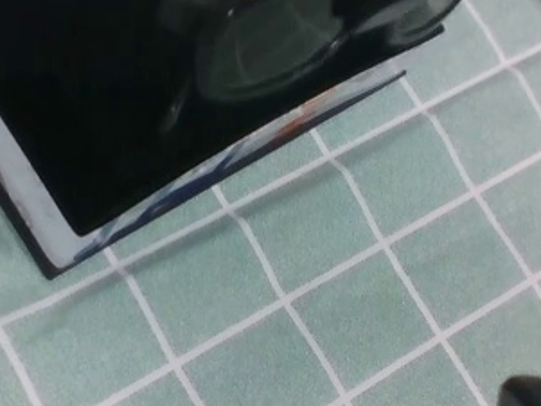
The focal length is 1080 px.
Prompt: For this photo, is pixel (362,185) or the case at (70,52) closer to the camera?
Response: the case at (70,52)

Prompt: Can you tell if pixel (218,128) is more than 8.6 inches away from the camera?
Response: yep

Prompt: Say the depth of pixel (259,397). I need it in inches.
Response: 14 inches

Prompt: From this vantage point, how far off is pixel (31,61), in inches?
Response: 12 inches

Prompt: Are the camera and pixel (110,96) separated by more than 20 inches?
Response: nope

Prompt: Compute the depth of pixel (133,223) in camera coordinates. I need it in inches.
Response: 13 inches

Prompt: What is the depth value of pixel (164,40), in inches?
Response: 13 inches

